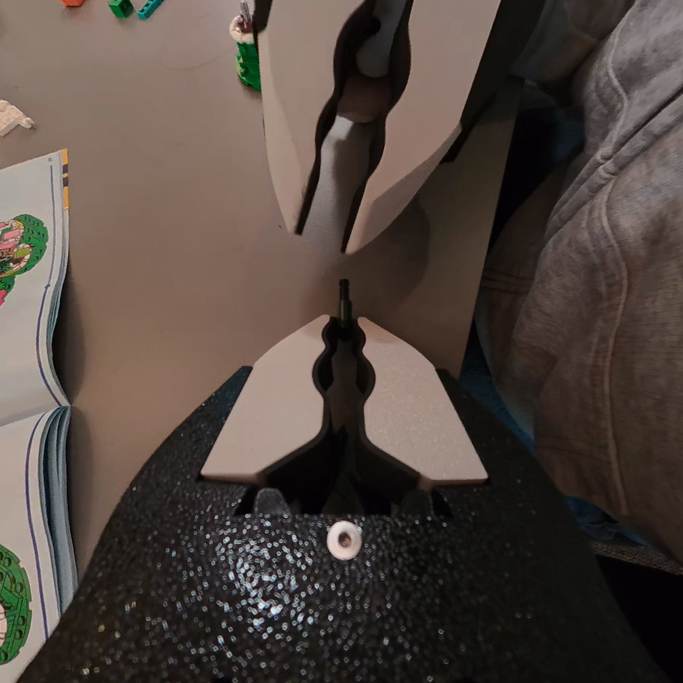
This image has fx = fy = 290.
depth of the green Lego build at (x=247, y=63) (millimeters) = 206
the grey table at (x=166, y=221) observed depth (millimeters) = 182
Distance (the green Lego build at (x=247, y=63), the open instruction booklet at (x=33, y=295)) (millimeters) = 209
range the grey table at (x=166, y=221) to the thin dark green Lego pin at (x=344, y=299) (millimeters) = 134
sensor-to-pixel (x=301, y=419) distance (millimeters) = 77
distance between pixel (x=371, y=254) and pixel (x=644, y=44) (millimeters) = 129
